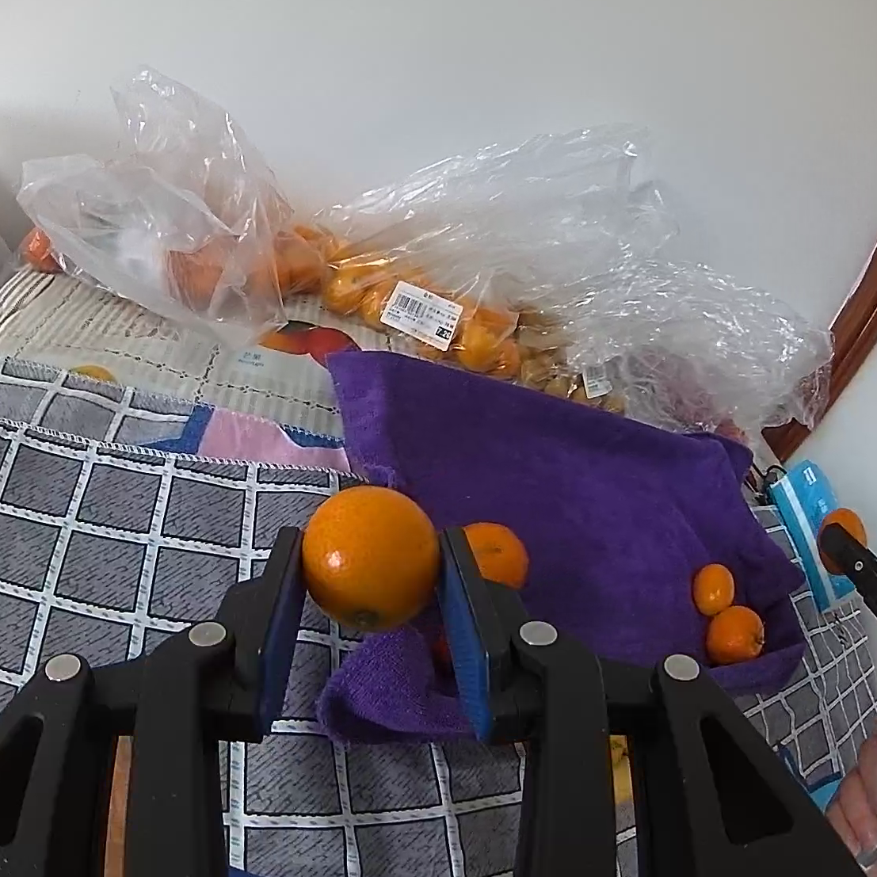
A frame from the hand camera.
<question>Tell me: right or left, which way does the purple towel at [618, 509] have to move to be centred across the width of the photo?</question>
<answer>Left.</answer>
<question>If the robot picked up the orange at [371, 552], would it need to carry it left or right to reach the purple towel at [618, 509]?</question>
<answer>Right.</answer>
<question>If a person carried the orange at [371, 552] to the purple towel at [618, 509], would they be moving it farther from the camera or closer to the camera?</question>
<answer>Farther.</answer>
<question>Fingers open to 0.02m. Is the orange at [371, 552] too wide for them? True or false?</question>
<answer>True.</answer>
